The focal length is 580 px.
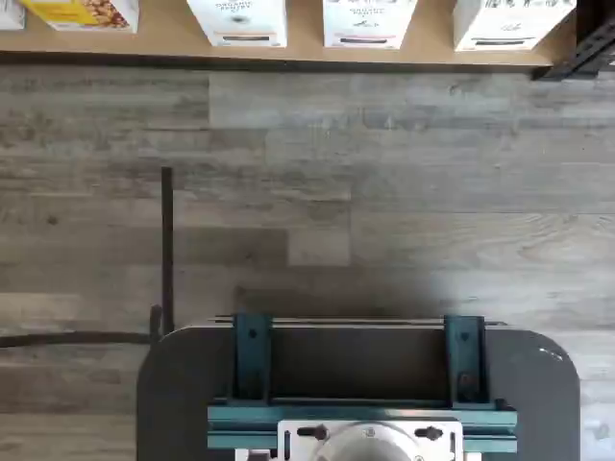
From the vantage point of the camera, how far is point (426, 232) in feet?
3.220

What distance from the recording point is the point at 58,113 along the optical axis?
1.003 meters

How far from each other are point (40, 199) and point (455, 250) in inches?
28.16

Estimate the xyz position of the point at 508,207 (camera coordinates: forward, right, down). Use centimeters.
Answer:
(98.0, 32.5, -5.6)

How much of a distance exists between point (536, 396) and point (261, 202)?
536mm

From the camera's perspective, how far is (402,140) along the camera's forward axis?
0.986m

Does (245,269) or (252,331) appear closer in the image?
(252,331)

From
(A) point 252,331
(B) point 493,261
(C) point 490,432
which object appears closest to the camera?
(C) point 490,432

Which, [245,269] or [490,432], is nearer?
[490,432]

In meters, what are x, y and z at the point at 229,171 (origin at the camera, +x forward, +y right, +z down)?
(0.993, -0.149, -0.119)

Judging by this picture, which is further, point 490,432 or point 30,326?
point 30,326

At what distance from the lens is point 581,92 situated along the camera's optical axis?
982 millimetres

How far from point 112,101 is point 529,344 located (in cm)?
77.0

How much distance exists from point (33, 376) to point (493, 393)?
0.775 metres

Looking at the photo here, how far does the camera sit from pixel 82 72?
100.3cm

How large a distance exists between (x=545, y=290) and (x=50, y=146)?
87.6 centimetres

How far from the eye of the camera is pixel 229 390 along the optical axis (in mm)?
629

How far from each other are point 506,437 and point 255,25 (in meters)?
0.626

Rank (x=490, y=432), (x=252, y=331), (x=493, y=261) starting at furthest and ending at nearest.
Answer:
1. (x=493, y=261)
2. (x=252, y=331)
3. (x=490, y=432)

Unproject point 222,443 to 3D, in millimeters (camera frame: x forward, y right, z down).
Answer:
(617, -99, 214)

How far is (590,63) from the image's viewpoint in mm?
907

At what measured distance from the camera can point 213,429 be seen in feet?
2.023

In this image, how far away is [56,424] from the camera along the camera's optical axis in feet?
3.298
